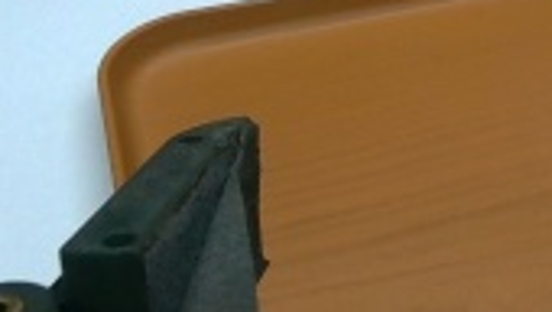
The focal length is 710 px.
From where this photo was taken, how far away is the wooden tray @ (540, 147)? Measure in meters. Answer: Around 0.216 meters
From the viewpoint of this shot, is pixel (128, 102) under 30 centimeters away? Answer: Yes
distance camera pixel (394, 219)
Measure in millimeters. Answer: Around 200 millimeters
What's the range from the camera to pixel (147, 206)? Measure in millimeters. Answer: Around 81 millimeters
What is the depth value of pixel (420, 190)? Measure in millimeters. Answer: Around 208 millimeters
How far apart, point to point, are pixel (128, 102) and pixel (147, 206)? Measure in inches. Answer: Around 6.8 inches
